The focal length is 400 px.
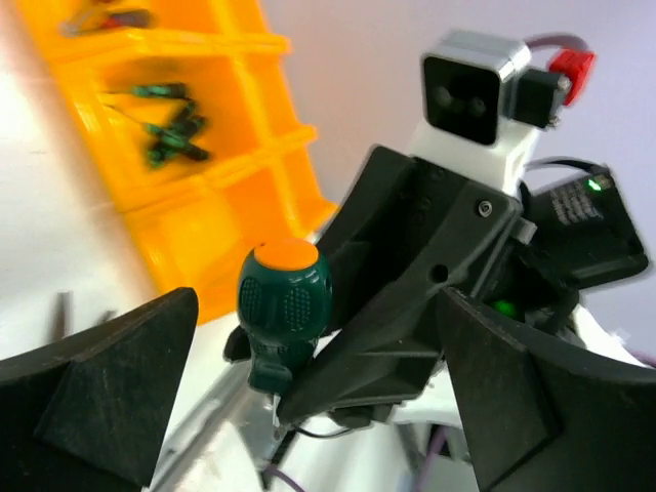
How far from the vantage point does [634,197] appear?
1.821 ft

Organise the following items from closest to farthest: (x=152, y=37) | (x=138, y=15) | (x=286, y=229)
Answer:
(x=152, y=37) → (x=138, y=15) → (x=286, y=229)

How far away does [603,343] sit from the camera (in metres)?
0.336

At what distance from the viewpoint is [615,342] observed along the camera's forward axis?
35.4 cm

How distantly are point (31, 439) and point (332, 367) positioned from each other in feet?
0.343

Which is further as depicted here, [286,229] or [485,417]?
[286,229]

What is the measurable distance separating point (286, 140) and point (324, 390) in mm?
402

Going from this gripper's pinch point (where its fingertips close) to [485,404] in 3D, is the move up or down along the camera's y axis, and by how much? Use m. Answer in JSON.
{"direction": "down", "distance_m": 0.023}

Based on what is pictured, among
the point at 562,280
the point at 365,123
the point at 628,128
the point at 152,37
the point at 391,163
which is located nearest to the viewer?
the point at 391,163

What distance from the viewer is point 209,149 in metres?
0.472

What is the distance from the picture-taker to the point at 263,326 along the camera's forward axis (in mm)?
138

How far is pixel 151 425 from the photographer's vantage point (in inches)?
4.44

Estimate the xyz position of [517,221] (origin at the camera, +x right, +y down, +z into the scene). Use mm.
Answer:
(82, -13, 175)

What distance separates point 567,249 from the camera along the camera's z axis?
0.219 meters

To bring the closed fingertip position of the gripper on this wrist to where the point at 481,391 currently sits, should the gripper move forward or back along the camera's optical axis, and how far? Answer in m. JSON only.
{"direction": "back", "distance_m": 0.043}

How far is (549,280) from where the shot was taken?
0.735ft

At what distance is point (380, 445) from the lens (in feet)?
2.467

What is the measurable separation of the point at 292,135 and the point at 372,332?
41.4cm

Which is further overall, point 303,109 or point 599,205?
point 303,109

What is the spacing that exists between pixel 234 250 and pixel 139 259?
13.6 cm

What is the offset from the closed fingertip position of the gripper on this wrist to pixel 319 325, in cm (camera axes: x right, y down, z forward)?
(0.2, 1.0, -0.6)

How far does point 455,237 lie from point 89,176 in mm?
318

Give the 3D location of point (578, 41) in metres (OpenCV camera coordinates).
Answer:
(0.325, -0.276, 0.519)

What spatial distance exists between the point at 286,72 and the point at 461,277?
59.7 centimetres

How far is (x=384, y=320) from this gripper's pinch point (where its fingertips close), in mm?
32

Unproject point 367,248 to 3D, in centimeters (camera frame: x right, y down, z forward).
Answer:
(1.7, -0.1, 18.5)

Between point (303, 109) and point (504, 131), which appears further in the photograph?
point (303, 109)
